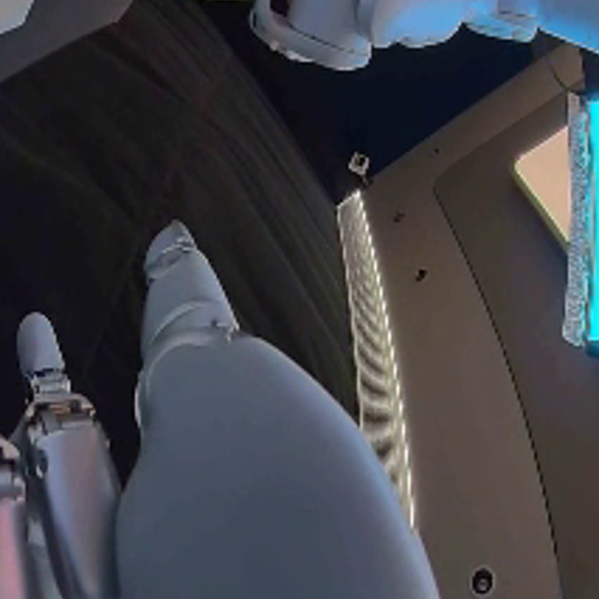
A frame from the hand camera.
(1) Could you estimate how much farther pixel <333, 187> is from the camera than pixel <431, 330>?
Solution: 1.50 m.
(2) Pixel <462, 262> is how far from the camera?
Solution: 2.50 m.
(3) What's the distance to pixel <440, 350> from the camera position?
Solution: 2.23 m.
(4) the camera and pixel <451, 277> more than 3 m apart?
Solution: No.
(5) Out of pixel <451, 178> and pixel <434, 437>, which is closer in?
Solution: Pixel <434, 437>.
